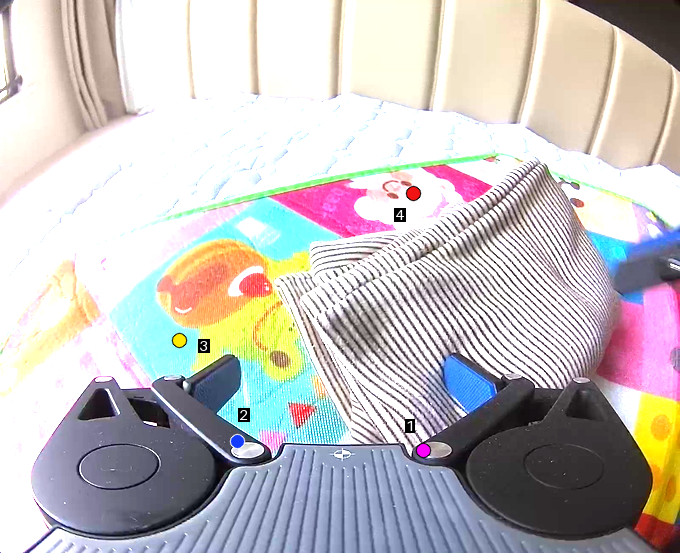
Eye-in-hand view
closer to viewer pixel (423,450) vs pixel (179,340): Pixel (423,450).
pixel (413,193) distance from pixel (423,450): 30.4 centimetres.
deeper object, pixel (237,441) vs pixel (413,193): Pixel (413,193).
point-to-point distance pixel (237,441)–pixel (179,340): 16.0 centimetres.
